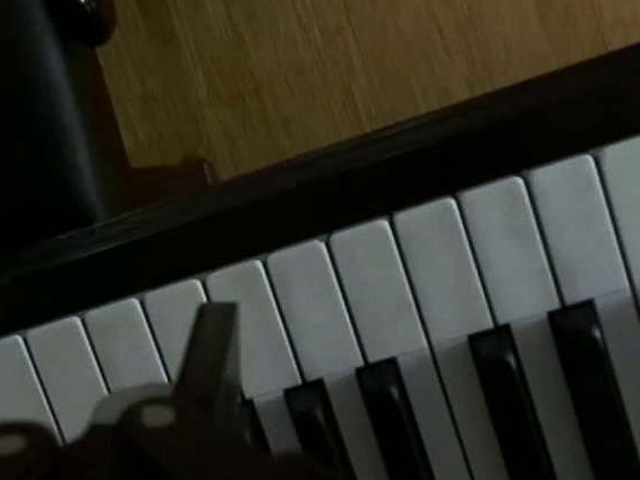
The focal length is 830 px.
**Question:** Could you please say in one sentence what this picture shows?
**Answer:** A dark gripper is held over the black and white keys of a piano-style keyboard, with a wooden surface beyond it.

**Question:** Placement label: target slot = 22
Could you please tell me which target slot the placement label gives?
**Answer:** Slot 22

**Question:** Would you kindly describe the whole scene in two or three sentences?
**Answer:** A piano-style keyboard runs diagonally across the view, with white and black keys and a dark edge along the front. Part of a dark gripper reaches in at the lower left, over the keys. Beyond the keyboard are a brown wood-grain surface and a dark, smooth object in the upper left corner.

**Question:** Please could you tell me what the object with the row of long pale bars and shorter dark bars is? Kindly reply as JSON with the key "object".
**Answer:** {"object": "piano keyboard"}

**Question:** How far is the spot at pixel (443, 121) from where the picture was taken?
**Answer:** approx. 12.3 inches

